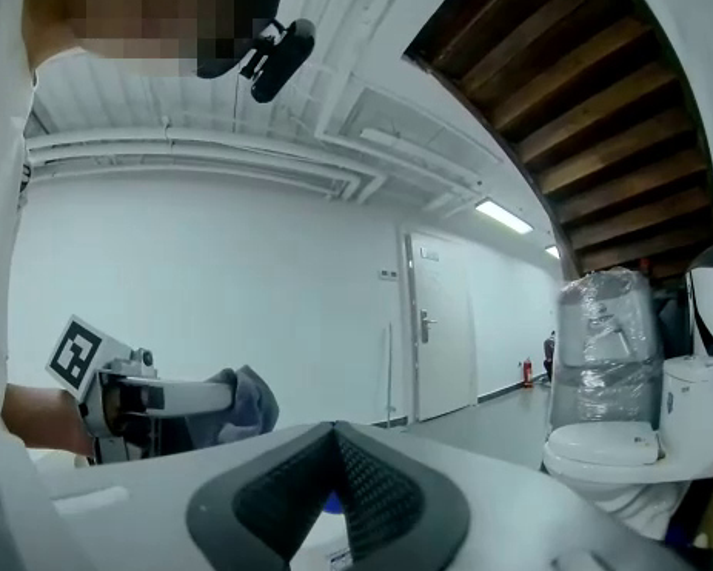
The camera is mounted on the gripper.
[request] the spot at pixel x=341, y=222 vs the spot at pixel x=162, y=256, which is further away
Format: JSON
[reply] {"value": "spot at pixel x=341, y=222"}
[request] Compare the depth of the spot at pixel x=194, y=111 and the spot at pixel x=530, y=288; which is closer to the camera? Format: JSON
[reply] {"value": "spot at pixel x=194, y=111"}
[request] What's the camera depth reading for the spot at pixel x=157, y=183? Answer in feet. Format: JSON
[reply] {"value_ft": 5}
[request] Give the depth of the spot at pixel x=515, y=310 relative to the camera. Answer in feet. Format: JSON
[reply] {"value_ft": 11}
